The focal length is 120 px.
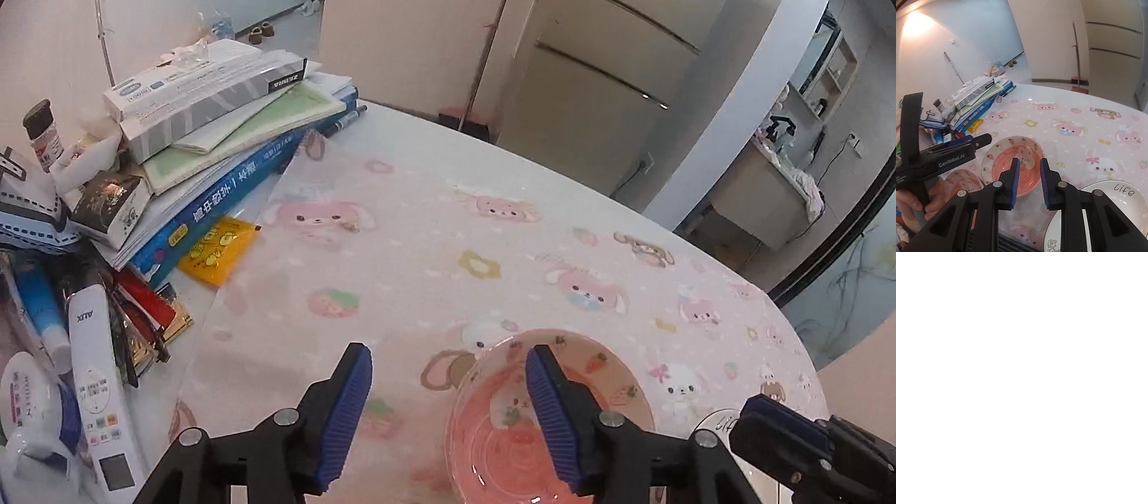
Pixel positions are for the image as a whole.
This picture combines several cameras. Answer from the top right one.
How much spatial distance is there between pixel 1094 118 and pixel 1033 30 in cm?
156.6

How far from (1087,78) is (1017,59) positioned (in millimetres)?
2544

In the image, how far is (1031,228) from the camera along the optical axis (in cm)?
15.9

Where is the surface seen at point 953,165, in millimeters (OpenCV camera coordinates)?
(-78, 43, 112)

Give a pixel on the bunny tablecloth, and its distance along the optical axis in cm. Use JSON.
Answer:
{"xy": [1097, 124], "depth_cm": 26.5}

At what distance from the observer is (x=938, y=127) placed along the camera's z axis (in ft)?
1.241

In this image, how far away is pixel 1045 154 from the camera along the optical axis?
0.258 meters

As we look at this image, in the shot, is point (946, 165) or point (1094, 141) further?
point (1094, 141)

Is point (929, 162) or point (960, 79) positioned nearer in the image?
point (929, 162)

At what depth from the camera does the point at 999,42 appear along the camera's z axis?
250.1 centimetres

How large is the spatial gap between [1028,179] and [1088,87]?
4.688ft

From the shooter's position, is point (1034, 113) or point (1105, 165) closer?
point (1105, 165)

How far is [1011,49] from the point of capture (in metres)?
2.923

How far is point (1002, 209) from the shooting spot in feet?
0.206

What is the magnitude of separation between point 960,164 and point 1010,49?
358.5cm

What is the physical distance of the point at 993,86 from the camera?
459mm

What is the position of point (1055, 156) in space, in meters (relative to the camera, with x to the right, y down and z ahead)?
(0.073, 0.066, 0.247)

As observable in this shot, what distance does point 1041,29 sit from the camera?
45.25 inches
